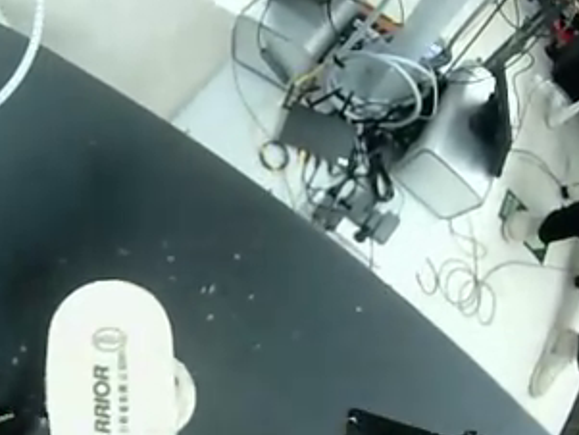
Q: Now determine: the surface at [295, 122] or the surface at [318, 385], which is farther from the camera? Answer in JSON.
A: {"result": "surface at [295, 122]"}
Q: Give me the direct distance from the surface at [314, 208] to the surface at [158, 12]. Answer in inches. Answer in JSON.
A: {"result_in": 34.8}
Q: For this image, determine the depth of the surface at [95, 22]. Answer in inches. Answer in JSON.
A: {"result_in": 47.2}
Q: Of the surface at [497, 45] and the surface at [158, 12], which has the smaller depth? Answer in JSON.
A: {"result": "surface at [158, 12]"}
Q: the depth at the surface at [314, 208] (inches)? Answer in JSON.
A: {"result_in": 41.6}
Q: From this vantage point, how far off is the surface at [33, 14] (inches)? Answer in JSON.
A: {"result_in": 45.8}
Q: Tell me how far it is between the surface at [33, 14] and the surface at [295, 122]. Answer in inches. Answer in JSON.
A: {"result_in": 41.7}
